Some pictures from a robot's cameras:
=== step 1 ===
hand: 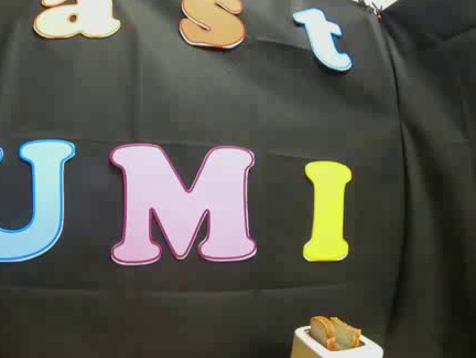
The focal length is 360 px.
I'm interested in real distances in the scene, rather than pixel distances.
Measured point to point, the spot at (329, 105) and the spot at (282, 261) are 527 mm apart.
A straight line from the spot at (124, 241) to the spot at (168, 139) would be 282 mm long.
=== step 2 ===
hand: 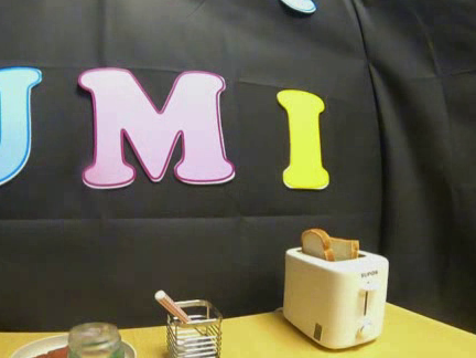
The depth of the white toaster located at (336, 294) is 534 mm.
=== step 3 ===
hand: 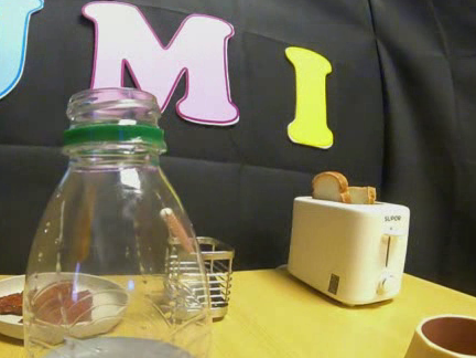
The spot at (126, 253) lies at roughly 90 mm from the camera.
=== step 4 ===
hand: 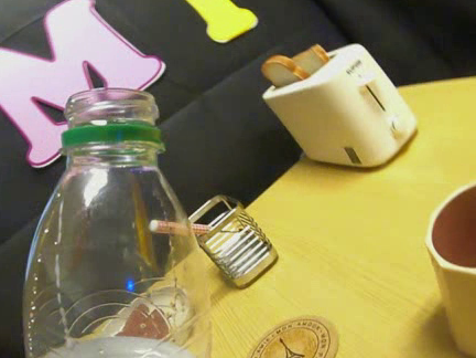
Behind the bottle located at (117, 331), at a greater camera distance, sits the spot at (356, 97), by 369 mm.
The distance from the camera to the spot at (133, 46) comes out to 674 mm.
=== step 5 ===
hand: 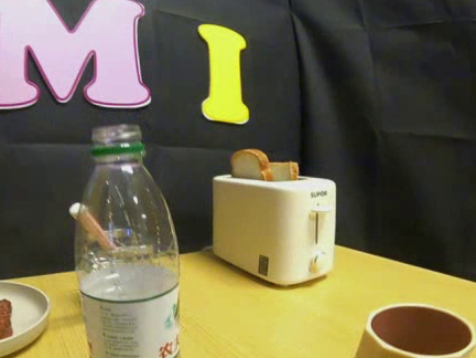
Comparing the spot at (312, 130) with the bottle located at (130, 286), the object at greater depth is the spot at (312, 130).
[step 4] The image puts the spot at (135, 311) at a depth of 87 mm.
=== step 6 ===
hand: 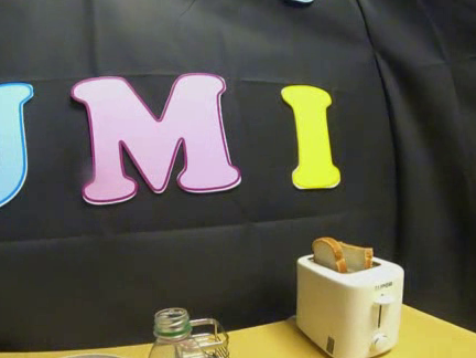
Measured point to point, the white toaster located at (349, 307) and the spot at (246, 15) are 822 mm apart.
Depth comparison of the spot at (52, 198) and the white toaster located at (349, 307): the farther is the spot at (52, 198).
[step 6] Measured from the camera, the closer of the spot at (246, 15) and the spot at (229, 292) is the spot at (229, 292).
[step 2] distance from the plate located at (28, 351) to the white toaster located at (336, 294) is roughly 507 mm
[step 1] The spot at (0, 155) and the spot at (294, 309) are 819 mm apart.
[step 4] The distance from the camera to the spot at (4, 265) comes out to 539 mm.
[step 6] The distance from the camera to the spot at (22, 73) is 628 mm.
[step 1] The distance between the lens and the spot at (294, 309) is 855 mm.
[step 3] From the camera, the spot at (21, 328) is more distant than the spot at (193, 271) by 181 mm.
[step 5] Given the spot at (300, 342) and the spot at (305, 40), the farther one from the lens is the spot at (305, 40).
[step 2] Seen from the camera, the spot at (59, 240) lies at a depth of 621 mm.
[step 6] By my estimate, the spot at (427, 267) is 991 mm from the camera.
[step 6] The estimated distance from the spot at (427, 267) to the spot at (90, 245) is 969 mm.
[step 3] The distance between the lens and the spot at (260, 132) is 803 mm.
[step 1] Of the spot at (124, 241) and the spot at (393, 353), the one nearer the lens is the spot at (124, 241).
